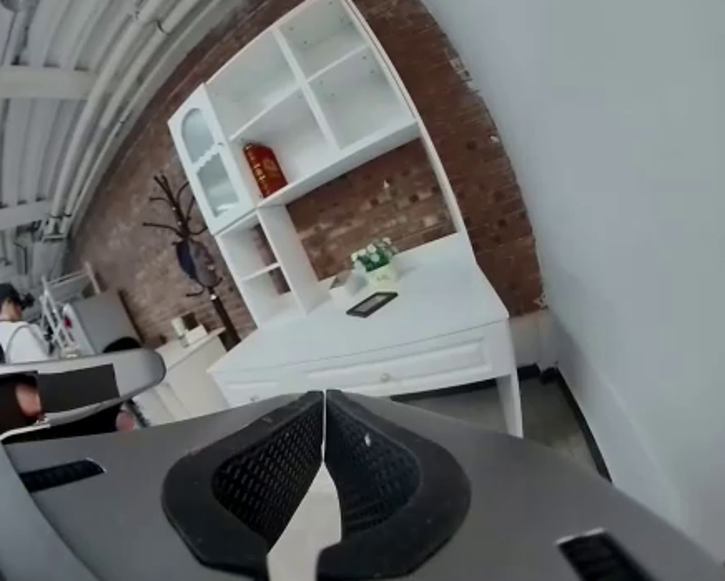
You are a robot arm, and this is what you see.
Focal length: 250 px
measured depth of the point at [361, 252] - 37.8 in.
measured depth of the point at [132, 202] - 59.1 in.
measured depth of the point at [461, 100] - 34.4 in.
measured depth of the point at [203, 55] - 38.2 in.
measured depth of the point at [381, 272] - 39.2 in.
